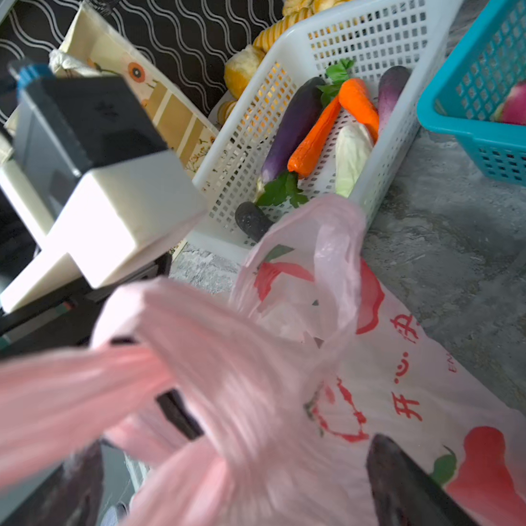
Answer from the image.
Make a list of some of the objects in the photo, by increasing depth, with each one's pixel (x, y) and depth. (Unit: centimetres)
1. purple eggplant: [391, 84], 38.5 cm
2. orange carrot: [353, 95], 43.0 cm
3. orange carrot: [304, 161], 45.1 cm
4. purple eggplant: [304, 108], 47.9 cm
5. yellow bread: [240, 69], 63.3 cm
6. yellow bread: [265, 40], 66.0 cm

